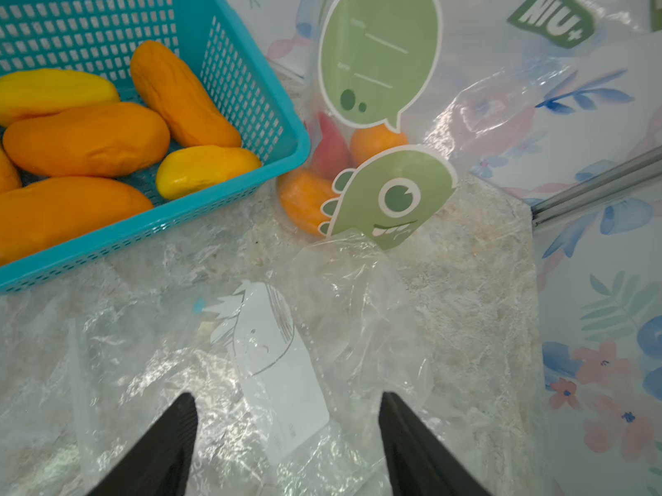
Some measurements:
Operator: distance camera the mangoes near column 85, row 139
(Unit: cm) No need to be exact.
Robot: 24 centimetres
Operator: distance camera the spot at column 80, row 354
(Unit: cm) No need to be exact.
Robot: 24 centimetres
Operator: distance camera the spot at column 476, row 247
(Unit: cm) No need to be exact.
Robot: 54 centimetres
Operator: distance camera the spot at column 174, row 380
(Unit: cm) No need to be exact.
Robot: 27 centimetres
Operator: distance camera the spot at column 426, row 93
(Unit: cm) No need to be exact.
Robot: 30 centimetres
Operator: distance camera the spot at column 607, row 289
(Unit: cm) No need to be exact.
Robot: 50 centimetres
